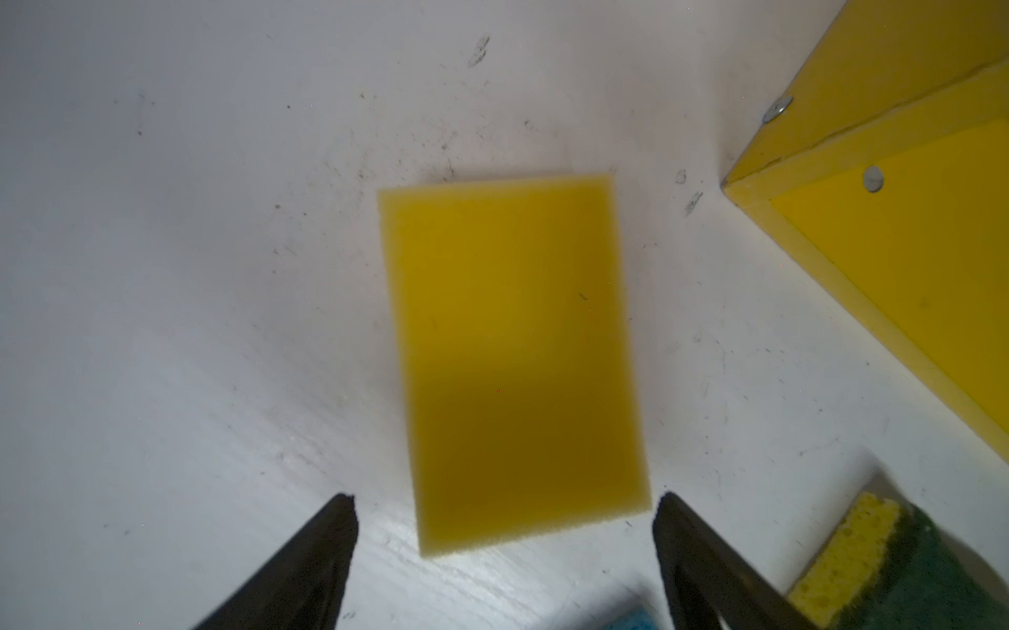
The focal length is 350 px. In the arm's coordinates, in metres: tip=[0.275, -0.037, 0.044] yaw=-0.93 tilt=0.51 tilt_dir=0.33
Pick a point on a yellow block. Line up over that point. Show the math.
Yellow block: pixel (898, 88)
Spot straight below the gripper: (486, 455)
Gap right in the image ≈ 0.097 m
Gap up in the image ≈ 0.102 m
Image right, in the arm's axes = (cos(yaw), sin(yaw)) = (cos(-0.93), sin(-0.93)) = (0.598, -0.802)
Image up, in the arm's axes = (-sin(yaw), cos(yaw)) = (0.802, 0.598)
Move = gap right × image right + gap up × image up = 0.097 × (0.598, -0.802) + 0.102 × (0.802, 0.598) = (0.140, -0.017) m
New position = tip + move = (0.275, -0.037) + (0.140, -0.017) = (0.415, -0.054) m
Length of the move = √(0.140² + (-0.017)²) = 0.141 m
Lined up before the move (within 0.02 m)? 0.141 ≥ 0.02, so no
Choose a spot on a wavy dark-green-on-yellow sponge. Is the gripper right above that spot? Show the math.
Wavy dark-green-on-yellow sponge: pixel (884, 578)
Spot straight below the gripper: (486, 455)
Gap right in the image ≈ 0.145 m
Gap up in the image ≈ -0.043 m
Image right, in the arm's axes = (cos(yaw), sin(yaw)) = (cos(-0.93), sin(-0.93)) = (0.598, -0.802)
Image up, in the arm's axes = (-sin(yaw), cos(yaw)) = (0.802, 0.598)
Move = gap right × image right + gap up × image up = 0.145 × (0.598, -0.802) + (-0.043) × (0.802, 0.598) = (0.052, -0.142) m
New position = tip + move = (0.275, -0.037) + (0.052, -0.142) = (0.327, -0.179) m
Length of the move = √(0.052² + (-0.142)²) = 0.151 m
Lined up (within 0.02 m)? 0.151 ≥ 0.02, so no
